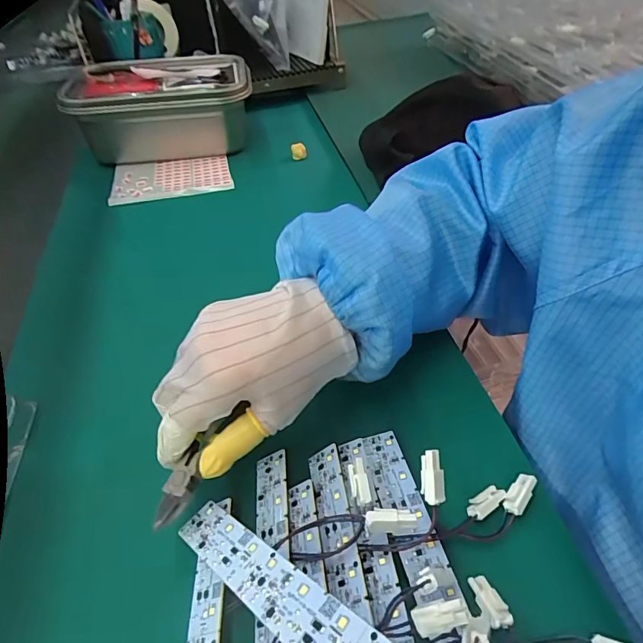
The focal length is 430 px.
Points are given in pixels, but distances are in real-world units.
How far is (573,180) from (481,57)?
0.601 metres

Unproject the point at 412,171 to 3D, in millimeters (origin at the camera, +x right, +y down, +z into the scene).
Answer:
(78, -128, 364)

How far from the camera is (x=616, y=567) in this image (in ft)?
0.873

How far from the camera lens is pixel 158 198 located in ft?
1.727

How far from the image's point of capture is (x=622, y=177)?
227 mm

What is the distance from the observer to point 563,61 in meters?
0.591

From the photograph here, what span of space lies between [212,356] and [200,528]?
0.098m

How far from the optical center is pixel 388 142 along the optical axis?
18.62 inches

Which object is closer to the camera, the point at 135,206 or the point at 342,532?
the point at 342,532

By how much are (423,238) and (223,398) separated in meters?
0.173

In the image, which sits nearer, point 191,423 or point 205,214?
point 191,423

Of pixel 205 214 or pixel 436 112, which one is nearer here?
pixel 436 112

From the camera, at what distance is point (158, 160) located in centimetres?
59.3

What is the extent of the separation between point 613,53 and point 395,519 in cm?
70.6

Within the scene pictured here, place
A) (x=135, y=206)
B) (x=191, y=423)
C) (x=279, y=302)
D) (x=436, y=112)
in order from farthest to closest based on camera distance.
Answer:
1. (x=135, y=206)
2. (x=436, y=112)
3. (x=279, y=302)
4. (x=191, y=423)

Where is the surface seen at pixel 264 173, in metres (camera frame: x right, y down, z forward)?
(-0.076, -0.197, 0.568)

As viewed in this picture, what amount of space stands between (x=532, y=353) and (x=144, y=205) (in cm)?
46.3

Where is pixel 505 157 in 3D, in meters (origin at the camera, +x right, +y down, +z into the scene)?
(0.139, -0.124, 0.323)

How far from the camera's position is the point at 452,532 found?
0.242 m

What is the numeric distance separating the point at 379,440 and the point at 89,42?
786mm

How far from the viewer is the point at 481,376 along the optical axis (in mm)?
840

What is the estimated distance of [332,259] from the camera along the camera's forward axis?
23.2 cm

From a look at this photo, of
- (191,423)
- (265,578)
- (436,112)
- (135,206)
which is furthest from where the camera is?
(135,206)
